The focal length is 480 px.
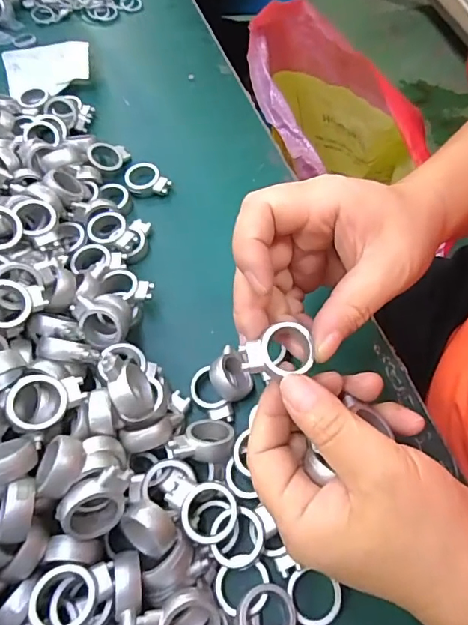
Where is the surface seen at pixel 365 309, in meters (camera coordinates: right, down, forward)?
(0.061, -0.002, 0.214)

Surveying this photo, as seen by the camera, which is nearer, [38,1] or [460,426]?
[460,426]

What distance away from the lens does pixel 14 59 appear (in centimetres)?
42.3

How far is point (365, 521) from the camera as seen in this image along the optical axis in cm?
17.8

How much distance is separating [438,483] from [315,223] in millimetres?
118

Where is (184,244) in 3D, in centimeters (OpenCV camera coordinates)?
(-3.3, -4.9, 34.2)

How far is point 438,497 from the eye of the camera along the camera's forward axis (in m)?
0.18

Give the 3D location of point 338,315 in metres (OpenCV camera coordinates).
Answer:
(0.048, 0.001, 0.212)

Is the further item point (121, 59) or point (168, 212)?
point (121, 59)

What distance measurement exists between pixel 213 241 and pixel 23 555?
20.9 cm

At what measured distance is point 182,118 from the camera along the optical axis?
40.3 centimetres

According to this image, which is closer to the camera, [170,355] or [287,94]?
[170,355]

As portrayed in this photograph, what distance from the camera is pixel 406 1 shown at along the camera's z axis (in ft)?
4.88

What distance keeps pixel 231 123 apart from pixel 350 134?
372 mm

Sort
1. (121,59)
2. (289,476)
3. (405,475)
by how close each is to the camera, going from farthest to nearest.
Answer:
(121,59), (289,476), (405,475)

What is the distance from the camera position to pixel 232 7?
3.070ft

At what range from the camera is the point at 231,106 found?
1.304ft

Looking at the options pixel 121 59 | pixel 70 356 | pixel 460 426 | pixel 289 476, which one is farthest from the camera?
pixel 121 59

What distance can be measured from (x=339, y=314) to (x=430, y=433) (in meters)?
0.11

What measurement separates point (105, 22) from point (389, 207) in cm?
39.3

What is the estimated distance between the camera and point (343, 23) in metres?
1.65

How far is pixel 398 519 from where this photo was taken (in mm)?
173
